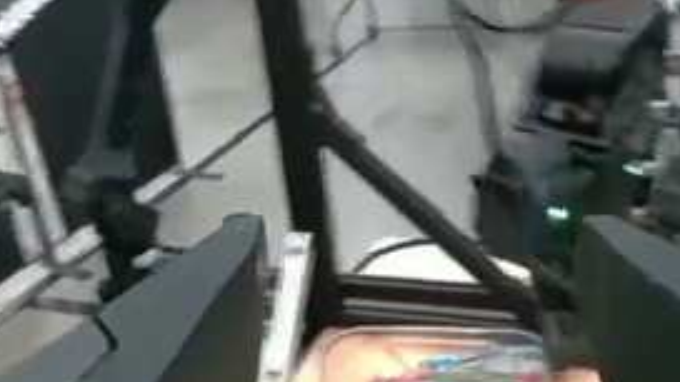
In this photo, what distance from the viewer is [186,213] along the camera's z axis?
10.817 ft

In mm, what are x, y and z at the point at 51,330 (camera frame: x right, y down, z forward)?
(-929, 445, 2649)

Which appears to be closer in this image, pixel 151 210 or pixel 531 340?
pixel 531 340

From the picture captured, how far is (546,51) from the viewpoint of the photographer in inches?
21.09

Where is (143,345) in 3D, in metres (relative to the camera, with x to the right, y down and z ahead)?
(-0.016, 0.013, 0.069)

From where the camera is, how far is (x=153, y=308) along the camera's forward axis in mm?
76

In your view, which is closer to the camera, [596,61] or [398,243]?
[596,61]

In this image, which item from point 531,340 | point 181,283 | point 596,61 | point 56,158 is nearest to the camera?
point 181,283

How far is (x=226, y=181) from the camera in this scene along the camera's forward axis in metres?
3.544

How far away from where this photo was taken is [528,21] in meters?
2.814

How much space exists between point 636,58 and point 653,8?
0.037m

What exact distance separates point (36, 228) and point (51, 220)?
6.9 cm

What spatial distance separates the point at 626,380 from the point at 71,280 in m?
3.014

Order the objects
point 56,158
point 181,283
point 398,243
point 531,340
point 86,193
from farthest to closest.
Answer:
point 56,158 → point 398,243 → point 86,193 → point 531,340 → point 181,283

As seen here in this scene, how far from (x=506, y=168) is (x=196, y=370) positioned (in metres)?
0.455

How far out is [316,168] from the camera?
0.766 m

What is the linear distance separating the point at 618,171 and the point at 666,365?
471mm

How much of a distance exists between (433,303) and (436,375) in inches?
4.12

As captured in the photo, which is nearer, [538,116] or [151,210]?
[538,116]

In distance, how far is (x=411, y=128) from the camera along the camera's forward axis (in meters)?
3.729

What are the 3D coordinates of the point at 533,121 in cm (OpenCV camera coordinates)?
(13.1, -4.8, 53.9)

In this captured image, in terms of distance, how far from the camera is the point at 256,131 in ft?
12.945

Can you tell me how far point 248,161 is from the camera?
12.161ft
